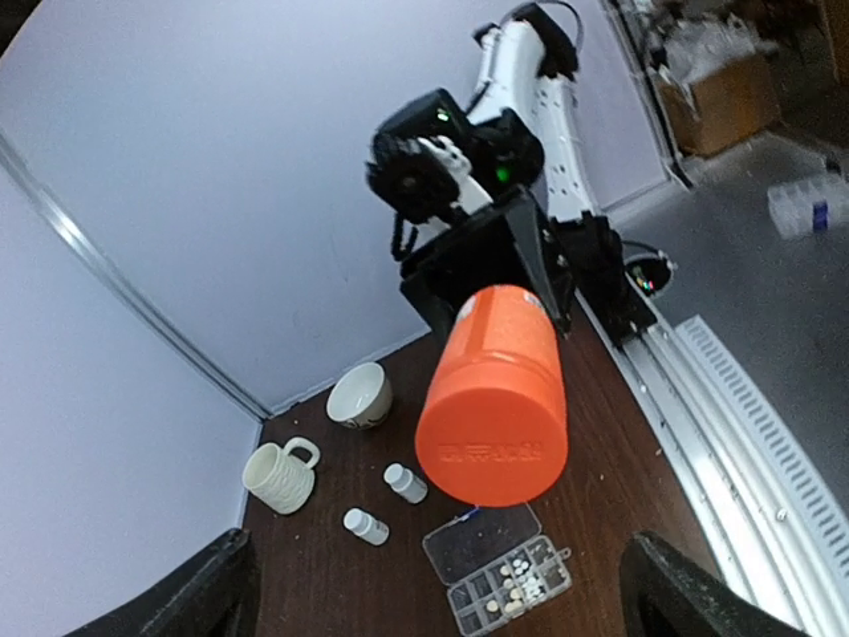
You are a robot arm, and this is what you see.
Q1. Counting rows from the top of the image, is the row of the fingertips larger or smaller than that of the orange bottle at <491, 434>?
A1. larger

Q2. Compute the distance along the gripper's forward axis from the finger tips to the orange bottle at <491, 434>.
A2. ~5.2 centimeters

